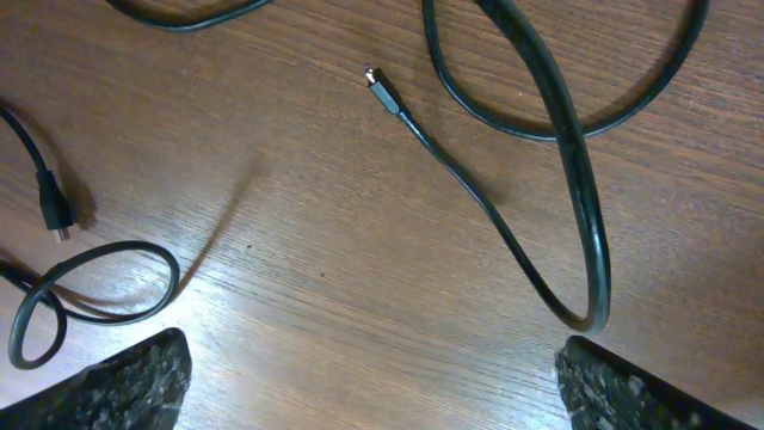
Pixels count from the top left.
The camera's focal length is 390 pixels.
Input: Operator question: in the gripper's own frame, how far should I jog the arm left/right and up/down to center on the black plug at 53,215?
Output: Left by 24.2 centimeters; down by 5.2 centimeters
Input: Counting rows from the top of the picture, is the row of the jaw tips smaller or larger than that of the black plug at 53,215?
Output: Larger
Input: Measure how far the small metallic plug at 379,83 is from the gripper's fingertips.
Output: Roughly 16.1 centimeters
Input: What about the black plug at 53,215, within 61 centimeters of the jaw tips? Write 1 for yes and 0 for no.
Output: 1
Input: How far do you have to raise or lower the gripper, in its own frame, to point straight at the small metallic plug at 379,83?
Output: Up by 4.4 centimeters
